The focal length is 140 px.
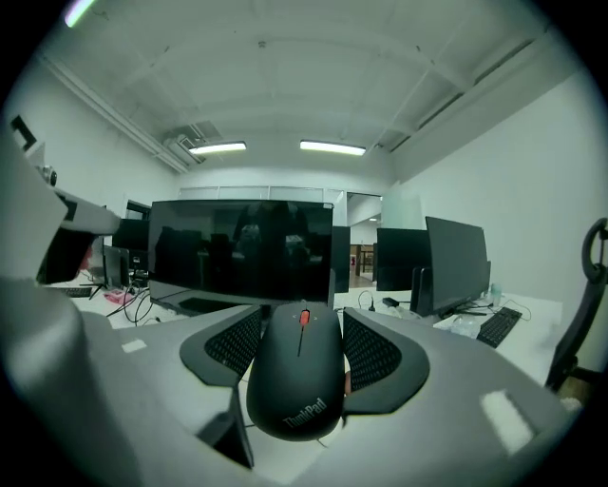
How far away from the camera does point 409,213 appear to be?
2.48m

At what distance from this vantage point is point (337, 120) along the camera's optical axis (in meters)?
2.31

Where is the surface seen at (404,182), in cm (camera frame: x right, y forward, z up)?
(217.3, 266.0, 123.9)

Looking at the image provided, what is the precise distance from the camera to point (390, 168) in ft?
9.95

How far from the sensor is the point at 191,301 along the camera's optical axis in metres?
0.35

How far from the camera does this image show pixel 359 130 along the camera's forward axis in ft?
8.23

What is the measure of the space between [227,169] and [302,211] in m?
3.35

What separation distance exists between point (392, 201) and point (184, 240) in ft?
10.51

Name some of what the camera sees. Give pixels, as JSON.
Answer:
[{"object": "black computer mouse", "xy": [296, 380]}]

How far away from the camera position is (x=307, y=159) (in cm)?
291.5

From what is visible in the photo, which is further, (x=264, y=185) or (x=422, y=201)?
(x=264, y=185)

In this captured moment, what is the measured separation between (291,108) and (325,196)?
5.828 feet

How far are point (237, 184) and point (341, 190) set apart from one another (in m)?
2.26

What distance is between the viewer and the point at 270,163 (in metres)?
2.87

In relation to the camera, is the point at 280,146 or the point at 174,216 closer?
the point at 174,216

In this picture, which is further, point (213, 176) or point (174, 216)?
point (213, 176)

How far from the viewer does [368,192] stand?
297.0 centimetres

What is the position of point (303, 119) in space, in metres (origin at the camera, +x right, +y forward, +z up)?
(-0.037, 2.353, 2.360)
